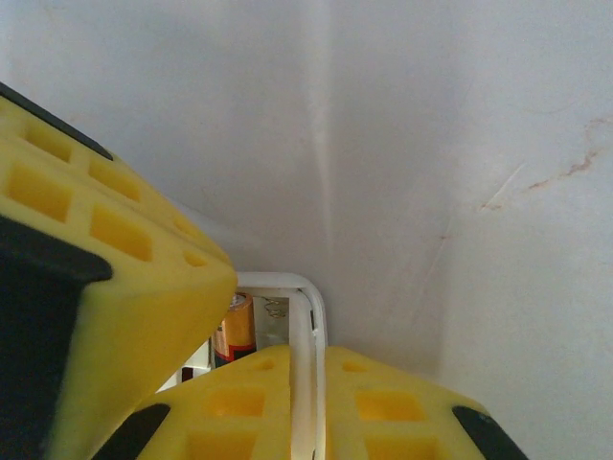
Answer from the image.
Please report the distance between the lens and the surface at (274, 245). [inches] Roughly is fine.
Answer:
4
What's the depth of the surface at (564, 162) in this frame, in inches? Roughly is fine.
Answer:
3
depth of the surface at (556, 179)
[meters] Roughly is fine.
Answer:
0.08
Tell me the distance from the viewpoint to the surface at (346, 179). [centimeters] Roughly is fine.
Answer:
10
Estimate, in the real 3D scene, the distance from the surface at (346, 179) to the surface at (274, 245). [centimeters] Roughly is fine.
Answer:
3
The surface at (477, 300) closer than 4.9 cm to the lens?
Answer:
No
